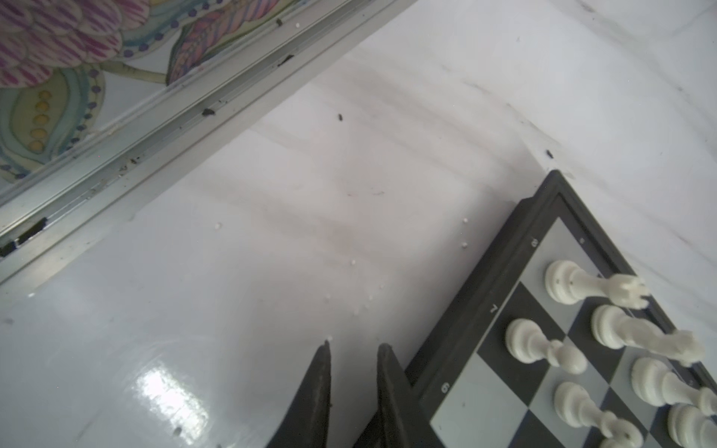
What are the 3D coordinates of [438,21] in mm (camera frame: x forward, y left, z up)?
(132, -44, 96)

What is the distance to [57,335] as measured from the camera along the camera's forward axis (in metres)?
0.083

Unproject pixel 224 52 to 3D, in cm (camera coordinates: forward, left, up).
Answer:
(14.9, 7.7, 9.1)

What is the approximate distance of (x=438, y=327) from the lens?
0.115 m

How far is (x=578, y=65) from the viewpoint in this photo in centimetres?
16.0

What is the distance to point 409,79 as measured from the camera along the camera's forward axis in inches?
4.92

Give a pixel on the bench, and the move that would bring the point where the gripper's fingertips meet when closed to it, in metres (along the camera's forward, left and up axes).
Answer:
(271,252), offset (0.008, 0.033, 0.038)

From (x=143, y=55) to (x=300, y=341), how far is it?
0.141 m

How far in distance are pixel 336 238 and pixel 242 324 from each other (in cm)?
4.8

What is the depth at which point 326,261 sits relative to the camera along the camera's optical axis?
108mm

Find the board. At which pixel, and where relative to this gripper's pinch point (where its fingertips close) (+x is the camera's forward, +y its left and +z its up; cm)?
(476, 322), offset (1.0, -5.1, 1.0)

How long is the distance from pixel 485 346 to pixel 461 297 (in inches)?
0.80

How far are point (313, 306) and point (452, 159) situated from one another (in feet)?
0.313

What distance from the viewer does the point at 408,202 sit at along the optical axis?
0.121 meters

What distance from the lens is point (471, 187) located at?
0.432 ft

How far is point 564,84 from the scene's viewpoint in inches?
6.12

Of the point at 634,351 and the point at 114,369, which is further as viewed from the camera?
the point at 634,351

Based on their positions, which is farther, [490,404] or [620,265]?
[620,265]

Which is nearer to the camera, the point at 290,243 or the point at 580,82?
the point at 290,243
